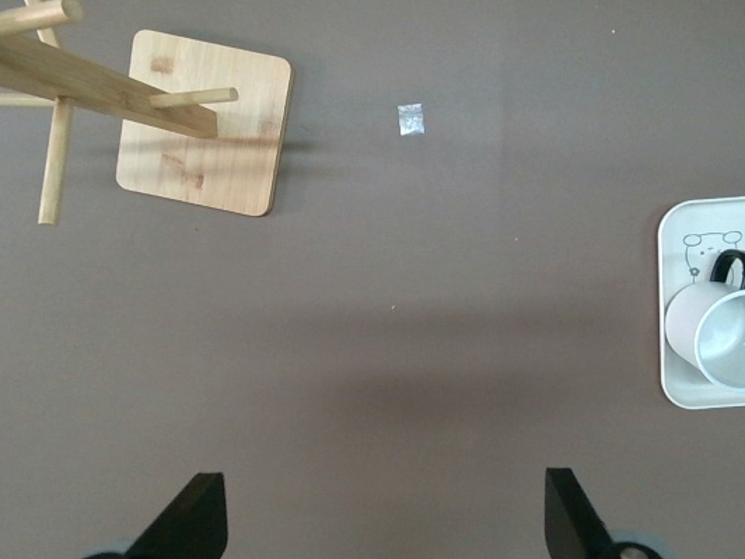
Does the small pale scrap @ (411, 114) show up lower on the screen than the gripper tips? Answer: No.
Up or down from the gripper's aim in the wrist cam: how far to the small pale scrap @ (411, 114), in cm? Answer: 19.1 centimeters up.
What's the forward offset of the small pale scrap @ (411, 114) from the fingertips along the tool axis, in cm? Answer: 39.2 centimeters.
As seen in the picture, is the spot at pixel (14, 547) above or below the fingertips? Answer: Below.
